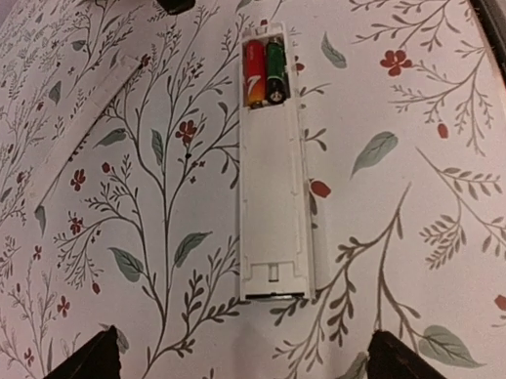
If the hand keeps moving straight where it points, how far until the fingertips are level with the long white strip located at x=42, y=178? In inches, please.

6.4 in.

To line the hand up with the orange-red battery located at x=255, y=48, how far left or right, and how far up or down? In inches, please.

Right 0.2 in / up 3.1 in.

Need to know: does aligning with the long white strip located at x=42, y=178 require a leftward move of the jaws? (yes/no)

Yes.

What's the approach distance from the fingertips to the orange-red battery located at x=255, y=48? In inches, please.

5.0 in.

